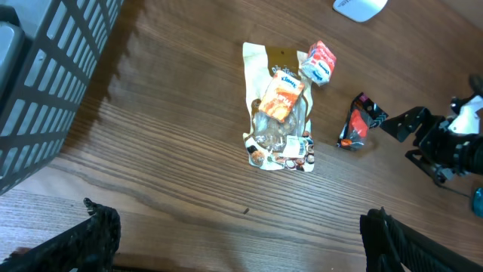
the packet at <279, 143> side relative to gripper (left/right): right
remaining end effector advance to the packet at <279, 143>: 0.314m
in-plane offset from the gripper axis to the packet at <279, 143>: 0.066m to the right, then 0.129m down
